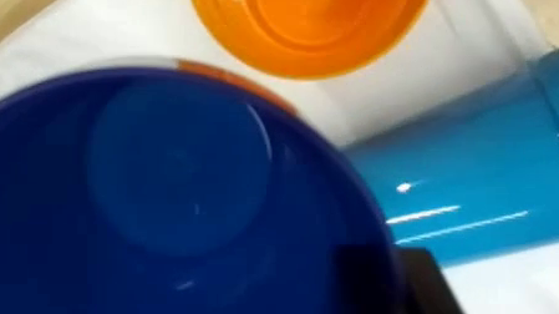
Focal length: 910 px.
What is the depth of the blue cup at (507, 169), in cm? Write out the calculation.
True span ≈ 7.1 cm
Opposite edges: (475, 94), (538, 243)
Apparent span = √((538 - 475)² + (243 - 94)²) = 162 px
Depth = focal length × true span / apparent span = 910 × 7.1 / 162 = 39.9 cm
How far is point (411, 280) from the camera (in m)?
0.152
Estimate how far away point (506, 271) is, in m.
0.474
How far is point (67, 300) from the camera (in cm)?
21.5
